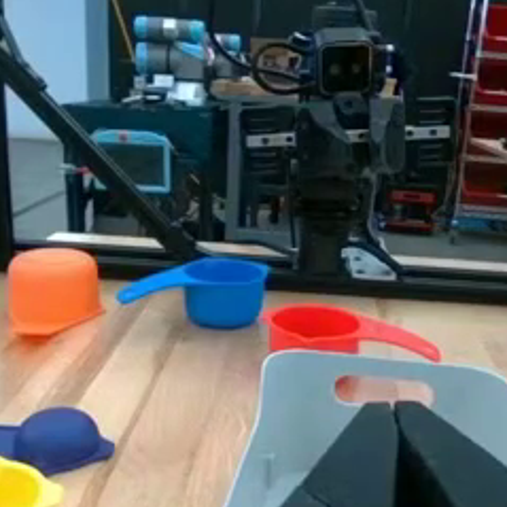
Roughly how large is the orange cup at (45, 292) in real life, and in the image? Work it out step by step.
Real size ≈ 7.5 cm
Edge pixels: (9, 292), (98, 292)
Size in pixels = 98 - 9 = 89 px
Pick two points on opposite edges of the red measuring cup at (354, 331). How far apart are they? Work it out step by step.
Real size ≈ 11.5 cm
Edge pixels: (269, 327), (413, 334)
Size in pixels = √((413 - 269)² + (334 - 327)²) = 144 px
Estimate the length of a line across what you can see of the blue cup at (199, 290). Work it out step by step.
Real size ≈ 11.8 cm
Edge pixels: (129, 284), (262, 297)
Size in pixels = √((262 - 129)² + (297 - 284)²) = 134 px
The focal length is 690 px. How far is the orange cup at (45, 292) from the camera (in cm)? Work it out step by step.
Distance from the camera = focal length × real size / size in pixels = 690 × 7.5 / 89 = 58.1 cm
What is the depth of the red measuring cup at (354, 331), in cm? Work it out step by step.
Distance from the camera = focal length × real size / size in pixels = 690 × 11.5 / 144 = 55.1 cm
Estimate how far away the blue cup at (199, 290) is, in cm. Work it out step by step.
Distance from the camera = focal length × real size / size in pixels = 690 × 11.8 / 134 = 60.8 cm
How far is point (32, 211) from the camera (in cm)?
400.6
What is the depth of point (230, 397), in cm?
50.6
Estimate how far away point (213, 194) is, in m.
2.902
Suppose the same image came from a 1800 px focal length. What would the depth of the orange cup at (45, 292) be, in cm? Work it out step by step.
Distance from the camera = focal length × real size / size in pixels = 1800 × 7.5 / 89 = 151.7 cm
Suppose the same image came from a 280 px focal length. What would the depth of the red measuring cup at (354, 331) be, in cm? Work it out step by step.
Distance from the camera = focal length × real size / size in pixels = 280 × 11.5 / 144 = 22.4 cm
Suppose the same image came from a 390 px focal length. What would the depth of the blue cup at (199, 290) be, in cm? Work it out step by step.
Distance from the camera = focal length × real size / size in pixels = 390 × 11.8 / 134 = 34.3 cm
